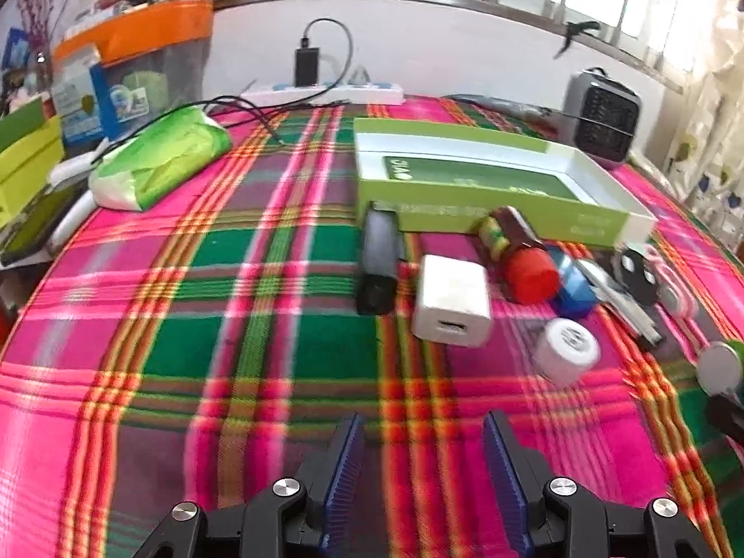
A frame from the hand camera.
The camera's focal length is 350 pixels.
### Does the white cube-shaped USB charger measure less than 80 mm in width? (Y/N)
Y

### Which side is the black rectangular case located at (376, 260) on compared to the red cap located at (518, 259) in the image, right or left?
Left

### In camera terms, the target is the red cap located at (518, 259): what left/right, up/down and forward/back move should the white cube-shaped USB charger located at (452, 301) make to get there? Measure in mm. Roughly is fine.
Right by 37 mm, up by 24 mm, forward by 24 mm

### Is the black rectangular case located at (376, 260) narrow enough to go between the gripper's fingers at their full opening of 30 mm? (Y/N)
Y

